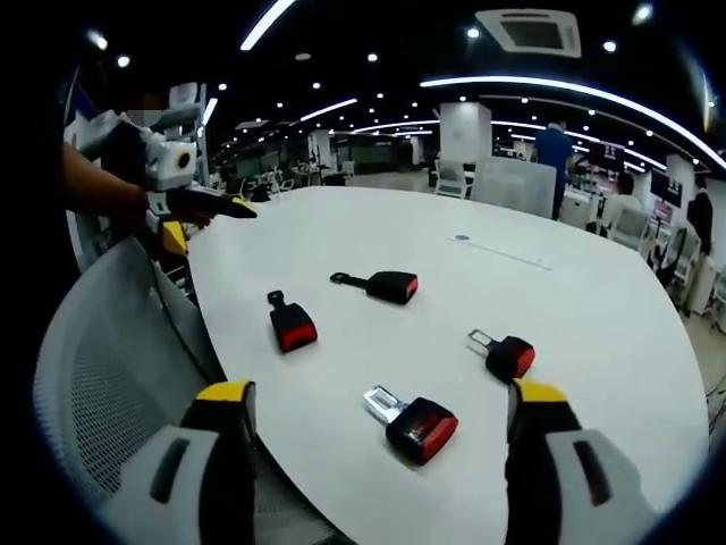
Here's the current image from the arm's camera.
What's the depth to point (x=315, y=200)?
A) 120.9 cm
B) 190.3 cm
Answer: A
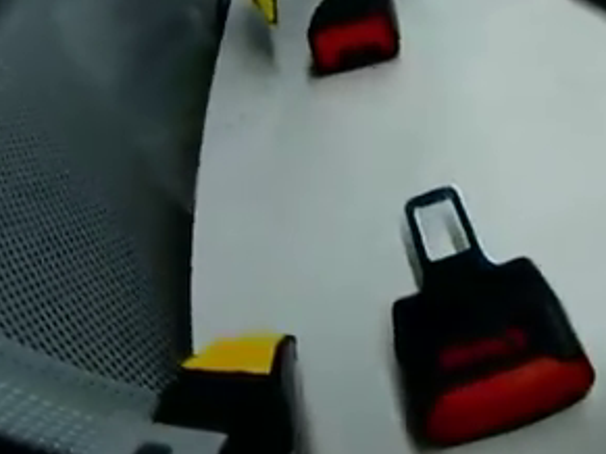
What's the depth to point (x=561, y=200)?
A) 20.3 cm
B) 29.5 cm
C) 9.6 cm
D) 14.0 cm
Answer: D
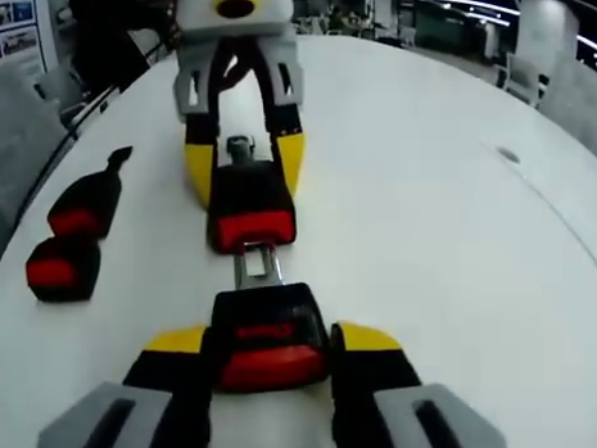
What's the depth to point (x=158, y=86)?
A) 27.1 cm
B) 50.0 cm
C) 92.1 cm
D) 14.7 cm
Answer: B
